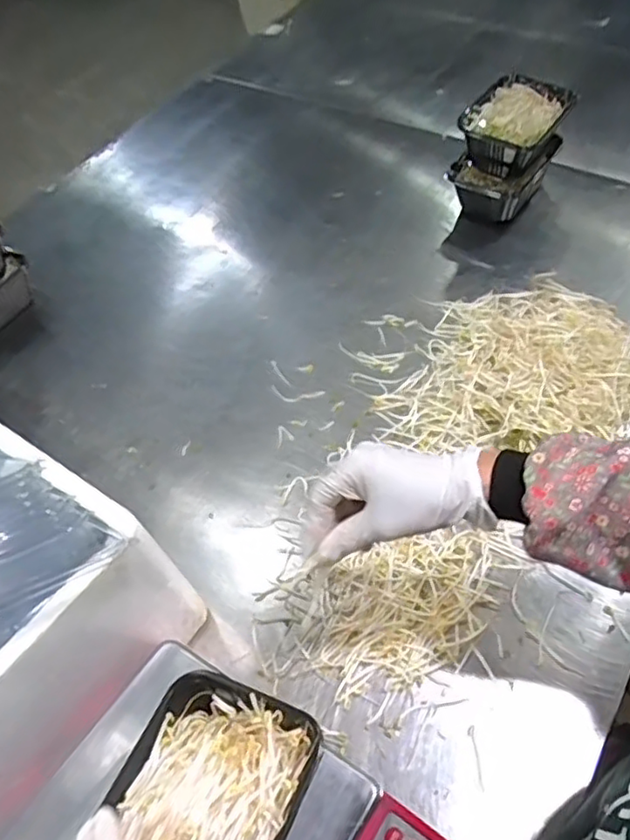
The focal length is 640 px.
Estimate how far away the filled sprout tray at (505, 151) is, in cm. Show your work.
Opposite edges: (478, 167), (559, 86)
Physical span ≈ 16.7 cm
Span in the image = √((559 - 478)² + (167 - 86)²) = 115 px
Depth = focal length · physical span / span in the image = 640 · 16.7 / 115 = 92.9 cm
